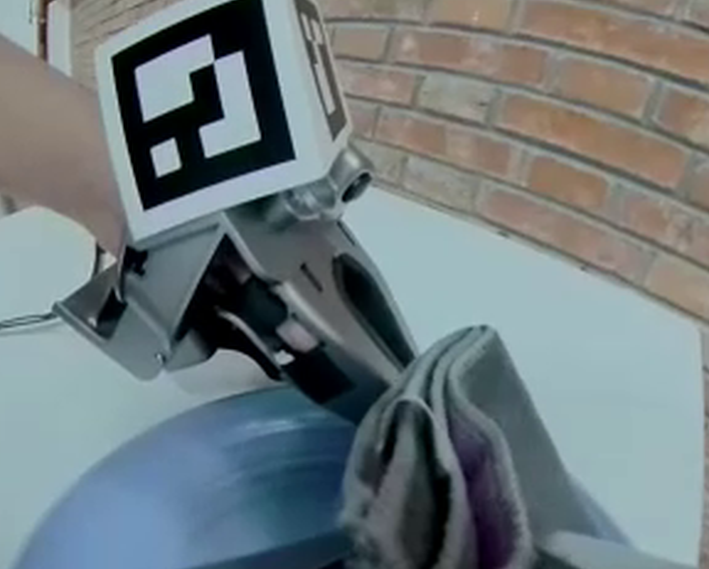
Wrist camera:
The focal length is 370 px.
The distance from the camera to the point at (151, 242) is 4.4 in.
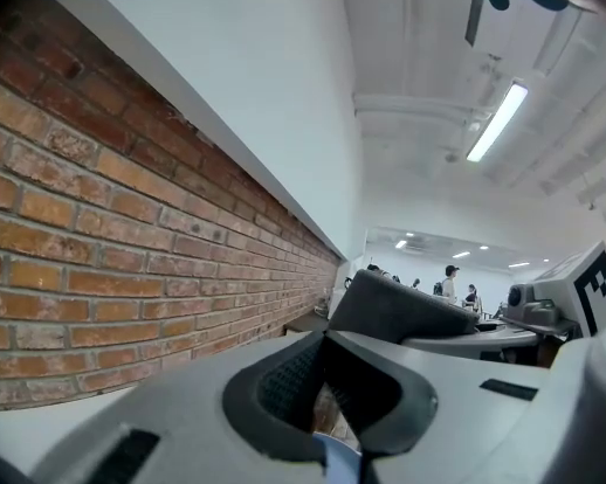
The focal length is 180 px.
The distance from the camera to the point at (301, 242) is 48.2 in.
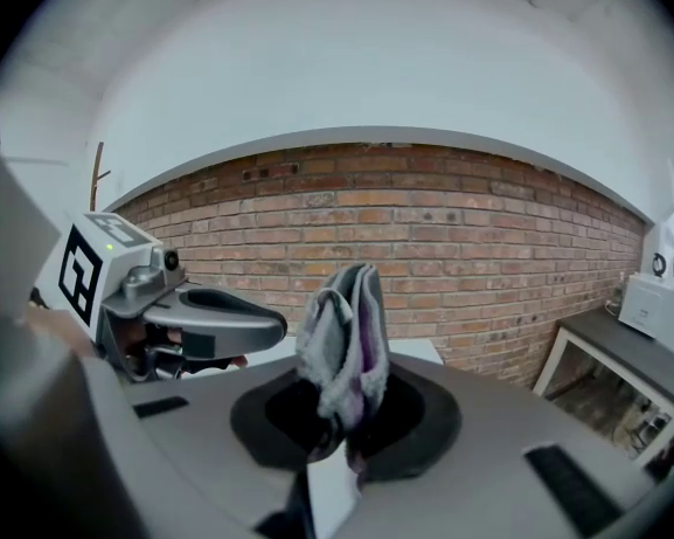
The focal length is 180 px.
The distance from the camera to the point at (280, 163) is 21.9 in.
